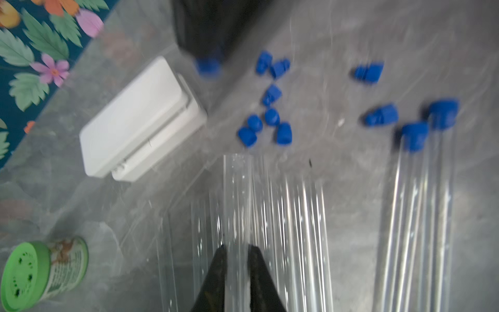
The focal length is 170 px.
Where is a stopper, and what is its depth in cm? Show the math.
Location: (414, 134)
Endpoints: (415, 122), (415, 151)
Size in the image = 151 − 122 = 29 px
Actual size ≈ 2.2 cm
Distance from the camera = focal length × actual size / size in the image = 170 × 2.2 / 29 = 12.9 cm
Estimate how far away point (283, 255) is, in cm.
16.1
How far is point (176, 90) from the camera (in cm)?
17.9
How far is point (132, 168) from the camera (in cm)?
21.8
